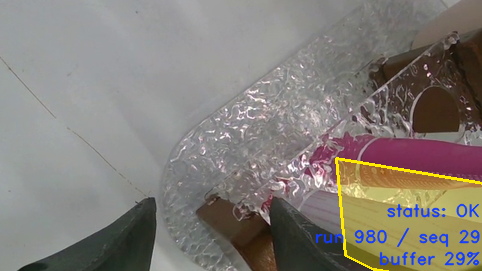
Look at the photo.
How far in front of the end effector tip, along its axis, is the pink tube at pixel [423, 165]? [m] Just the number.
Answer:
0.011
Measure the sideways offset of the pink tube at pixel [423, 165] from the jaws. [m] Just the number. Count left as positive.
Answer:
-0.096
